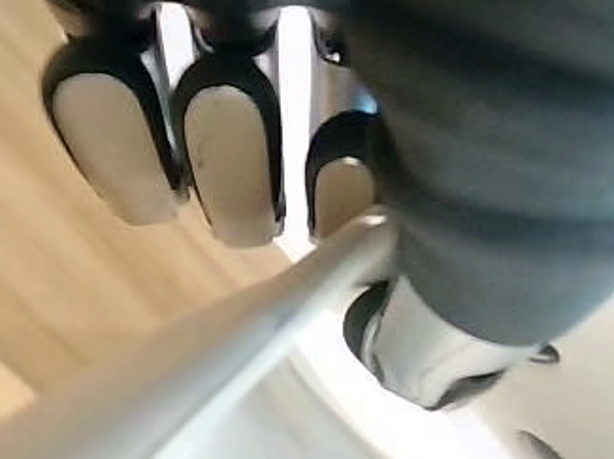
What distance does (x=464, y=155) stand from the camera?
62mm

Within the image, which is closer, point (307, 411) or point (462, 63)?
point (462, 63)

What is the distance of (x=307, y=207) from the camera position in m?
0.101

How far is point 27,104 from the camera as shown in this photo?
0.106 meters

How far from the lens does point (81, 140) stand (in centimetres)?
8.8

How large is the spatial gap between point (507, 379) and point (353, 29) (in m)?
0.097

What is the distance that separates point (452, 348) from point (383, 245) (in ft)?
0.062

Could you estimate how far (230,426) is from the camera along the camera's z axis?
0.415ft

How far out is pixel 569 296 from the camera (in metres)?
0.067

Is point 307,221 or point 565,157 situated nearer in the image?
point 565,157

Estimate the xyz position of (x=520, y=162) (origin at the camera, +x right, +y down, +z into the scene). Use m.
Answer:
(0.022, -0.007, 0.060)

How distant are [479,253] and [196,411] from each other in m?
0.071

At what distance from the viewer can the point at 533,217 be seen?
0.205 ft

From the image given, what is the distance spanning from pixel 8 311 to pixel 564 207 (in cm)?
9.8

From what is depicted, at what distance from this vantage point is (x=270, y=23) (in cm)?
8.1

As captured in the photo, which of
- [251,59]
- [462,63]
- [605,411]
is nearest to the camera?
[462,63]

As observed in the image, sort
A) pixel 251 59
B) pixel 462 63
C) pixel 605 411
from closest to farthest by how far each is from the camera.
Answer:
pixel 462 63 < pixel 251 59 < pixel 605 411

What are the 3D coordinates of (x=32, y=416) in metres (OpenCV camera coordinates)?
(-0.052, 0.036, 0.105)

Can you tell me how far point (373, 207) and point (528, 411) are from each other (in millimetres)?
77

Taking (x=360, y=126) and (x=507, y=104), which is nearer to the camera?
(x=507, y=104)

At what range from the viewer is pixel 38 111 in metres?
0.107

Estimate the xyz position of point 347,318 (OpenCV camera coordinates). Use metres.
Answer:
(0.007, 0.016, 0.100)

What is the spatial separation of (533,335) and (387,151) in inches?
1.21
